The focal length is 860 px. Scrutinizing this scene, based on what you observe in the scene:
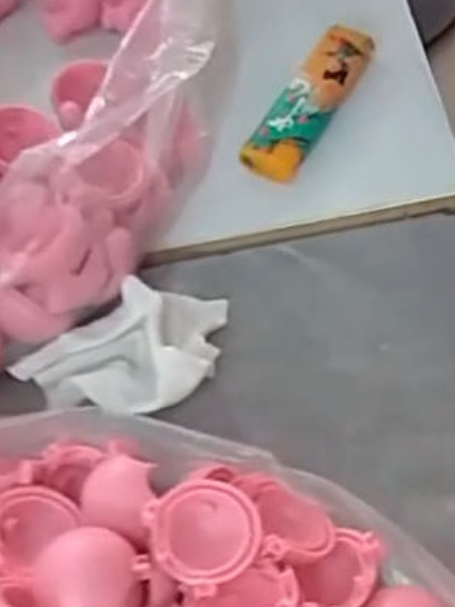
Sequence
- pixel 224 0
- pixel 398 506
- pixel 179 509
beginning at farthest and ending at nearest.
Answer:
pixel 224 0 > pixel 398 506 > pixel 179 509

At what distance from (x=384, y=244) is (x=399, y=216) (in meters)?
0.016

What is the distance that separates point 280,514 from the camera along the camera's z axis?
26.1cm

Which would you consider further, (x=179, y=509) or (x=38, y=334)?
(x=38, y=334)

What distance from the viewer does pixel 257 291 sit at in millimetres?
323

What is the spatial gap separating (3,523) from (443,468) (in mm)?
138

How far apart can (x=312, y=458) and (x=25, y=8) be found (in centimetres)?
25.2

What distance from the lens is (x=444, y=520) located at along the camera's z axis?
0.874 ft

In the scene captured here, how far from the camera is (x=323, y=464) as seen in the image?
0.283 meters

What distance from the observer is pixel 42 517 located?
0.261 meters

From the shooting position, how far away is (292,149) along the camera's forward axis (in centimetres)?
34.5

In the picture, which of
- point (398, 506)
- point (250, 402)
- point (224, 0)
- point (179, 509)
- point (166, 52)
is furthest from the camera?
point (224, 0)

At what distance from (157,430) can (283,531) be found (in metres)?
0.049

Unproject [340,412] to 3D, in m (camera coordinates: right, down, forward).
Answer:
(0.039, 0.037, 0.293)

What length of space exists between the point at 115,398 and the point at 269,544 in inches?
3.31

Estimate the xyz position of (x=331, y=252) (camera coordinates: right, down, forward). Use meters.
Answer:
(0.040, -0.019, 0.328)

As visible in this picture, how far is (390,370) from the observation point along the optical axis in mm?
298

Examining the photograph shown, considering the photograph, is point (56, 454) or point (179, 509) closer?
point (179, 509)

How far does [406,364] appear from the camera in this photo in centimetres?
29.8

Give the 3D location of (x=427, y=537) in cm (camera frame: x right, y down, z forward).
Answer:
(6.3, 7.4, 26.4)

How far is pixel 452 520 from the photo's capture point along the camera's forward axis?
0.266 meters

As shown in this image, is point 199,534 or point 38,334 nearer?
point 199,534
